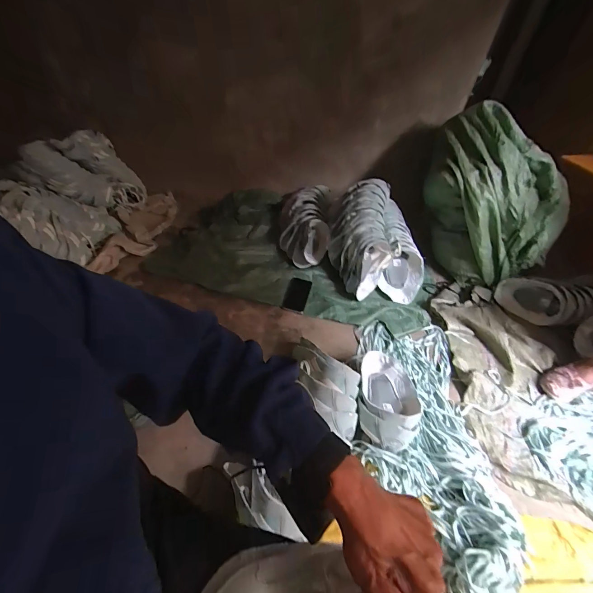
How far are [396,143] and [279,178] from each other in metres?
0.568

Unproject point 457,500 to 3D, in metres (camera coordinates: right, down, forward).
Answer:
(0.367, 0.466, 0.723)

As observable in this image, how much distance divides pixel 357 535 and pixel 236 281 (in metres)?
1.000

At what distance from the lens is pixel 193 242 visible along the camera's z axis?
1311mm

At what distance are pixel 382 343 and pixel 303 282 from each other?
36.9 centimetres

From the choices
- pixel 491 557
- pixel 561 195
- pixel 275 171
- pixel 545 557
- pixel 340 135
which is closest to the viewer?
pixel 491 557

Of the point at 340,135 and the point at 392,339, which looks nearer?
the point at 392,339

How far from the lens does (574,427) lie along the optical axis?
864 millimetres

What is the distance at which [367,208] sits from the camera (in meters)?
1.140

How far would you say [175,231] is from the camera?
146.7 centimetres

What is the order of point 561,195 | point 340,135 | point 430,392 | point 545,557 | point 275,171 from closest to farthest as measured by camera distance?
point 545,557 < point 430,392 < point 561,195 < point 340,135 < point 275,171

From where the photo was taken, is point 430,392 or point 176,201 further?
point 176,201

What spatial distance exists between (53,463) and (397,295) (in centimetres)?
112.7

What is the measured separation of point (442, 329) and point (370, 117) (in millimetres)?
853

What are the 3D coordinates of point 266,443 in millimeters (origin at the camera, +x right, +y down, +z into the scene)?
(-25, 121, 261)

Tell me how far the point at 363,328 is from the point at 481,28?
952 mm

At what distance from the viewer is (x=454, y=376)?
38.28 inches

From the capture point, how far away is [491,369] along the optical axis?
3.338 ft

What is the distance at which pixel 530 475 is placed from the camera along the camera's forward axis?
31.47 inches

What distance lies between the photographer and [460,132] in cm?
102.3

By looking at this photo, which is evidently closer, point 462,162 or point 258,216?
point 462,162

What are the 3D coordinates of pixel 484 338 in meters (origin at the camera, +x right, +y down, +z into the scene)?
(0.646, 0.144, 1.087)

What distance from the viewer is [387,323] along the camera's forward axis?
1094mm
